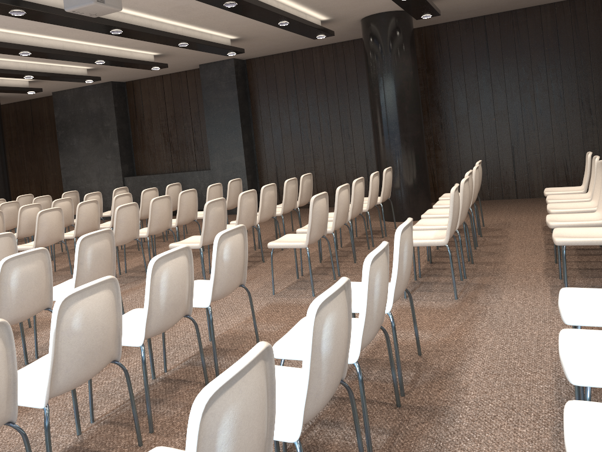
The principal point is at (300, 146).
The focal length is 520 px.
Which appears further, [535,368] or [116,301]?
[535,368]

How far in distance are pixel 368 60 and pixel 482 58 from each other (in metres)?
2.25

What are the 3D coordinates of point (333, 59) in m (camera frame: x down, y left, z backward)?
(-1.68, -0.62, -9.91)

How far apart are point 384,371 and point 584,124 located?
22.3ft

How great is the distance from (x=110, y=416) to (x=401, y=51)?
6191 mm

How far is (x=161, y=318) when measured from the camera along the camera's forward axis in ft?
9.15

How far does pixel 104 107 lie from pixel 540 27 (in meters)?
9.14

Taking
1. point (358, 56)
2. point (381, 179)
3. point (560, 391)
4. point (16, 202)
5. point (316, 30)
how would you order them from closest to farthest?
point (560, 391)
point (316, 30)
point (381, 179)
point (16, 202)
point (358, 56)

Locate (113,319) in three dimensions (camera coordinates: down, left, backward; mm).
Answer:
(812, 880, -2414)

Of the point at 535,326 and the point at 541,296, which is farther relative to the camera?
the point at 541,296

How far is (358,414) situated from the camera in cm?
263

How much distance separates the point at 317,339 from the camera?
5.68ft

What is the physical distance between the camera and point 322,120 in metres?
10.1

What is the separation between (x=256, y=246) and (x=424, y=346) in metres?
4.00

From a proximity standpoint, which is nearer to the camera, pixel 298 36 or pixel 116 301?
pixel 116 301

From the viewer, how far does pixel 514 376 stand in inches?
112

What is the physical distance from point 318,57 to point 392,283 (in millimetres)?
7648

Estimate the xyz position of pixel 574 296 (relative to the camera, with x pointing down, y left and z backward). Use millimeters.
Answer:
(778, -1421, -2675)

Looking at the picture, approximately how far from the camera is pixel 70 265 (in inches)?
260

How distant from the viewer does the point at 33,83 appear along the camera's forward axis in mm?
10869

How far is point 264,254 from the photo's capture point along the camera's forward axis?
21.5 ft

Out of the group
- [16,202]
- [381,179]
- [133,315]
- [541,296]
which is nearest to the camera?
[133,315]

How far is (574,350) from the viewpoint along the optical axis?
82.3 inches
